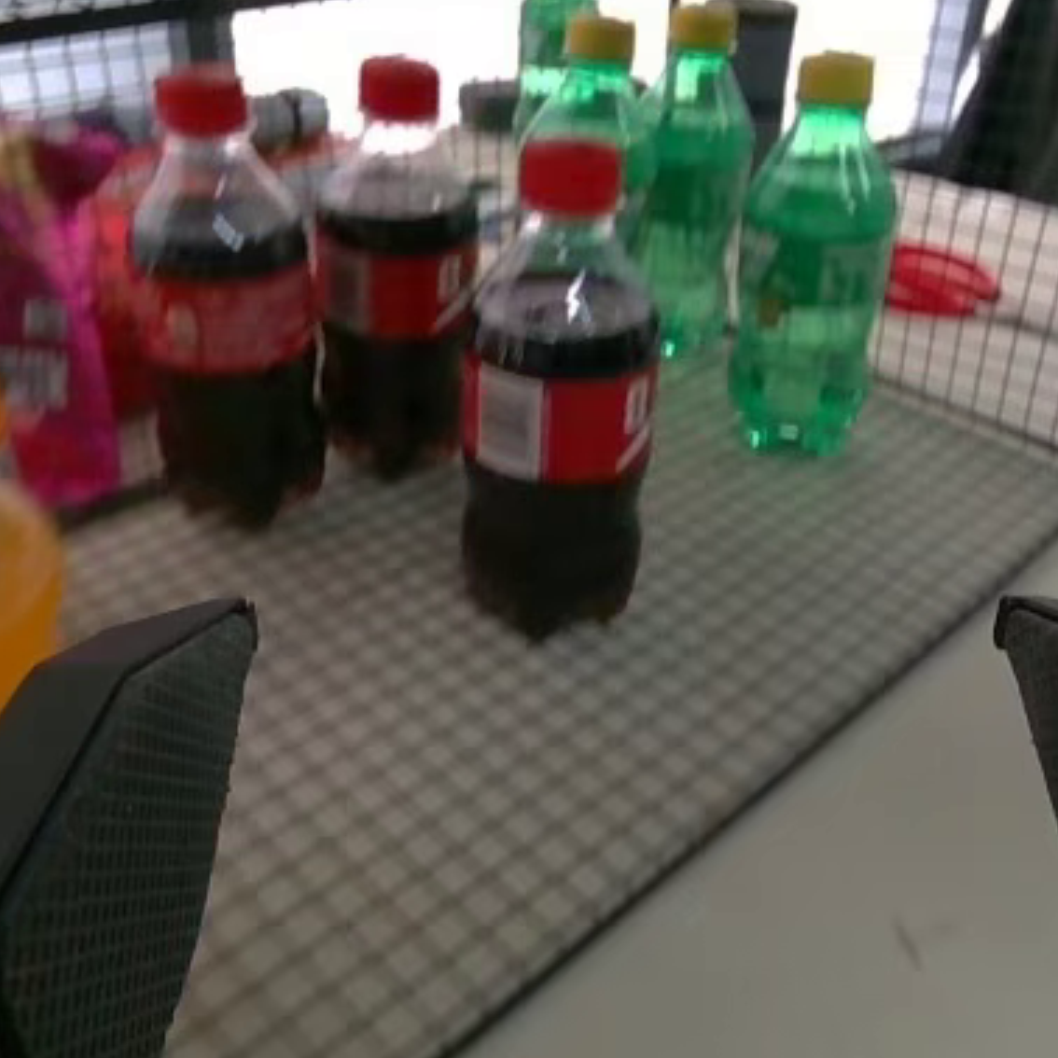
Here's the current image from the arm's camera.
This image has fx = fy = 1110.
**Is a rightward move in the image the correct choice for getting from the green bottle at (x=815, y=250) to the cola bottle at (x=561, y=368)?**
No.

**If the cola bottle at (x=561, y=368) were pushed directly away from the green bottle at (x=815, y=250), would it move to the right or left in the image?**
Left.

